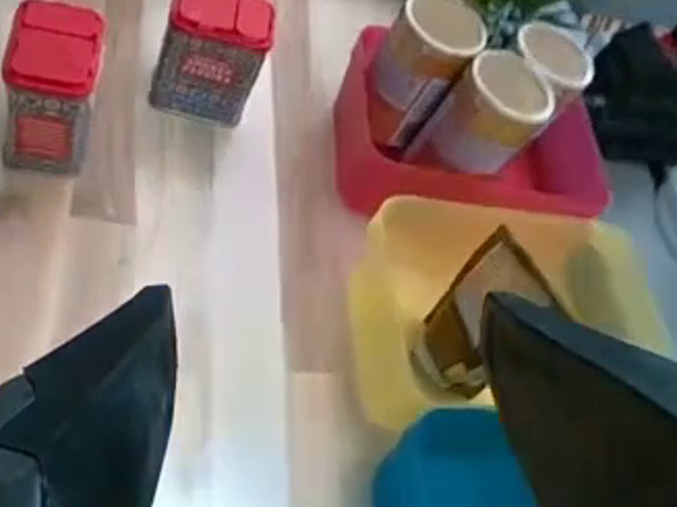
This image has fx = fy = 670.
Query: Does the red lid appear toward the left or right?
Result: Left.
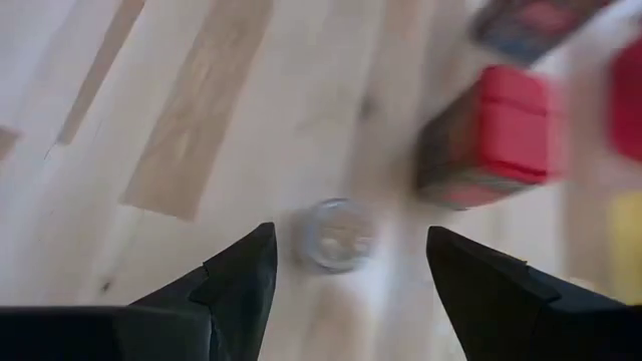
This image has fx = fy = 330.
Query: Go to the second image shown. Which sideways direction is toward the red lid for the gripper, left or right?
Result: Right.
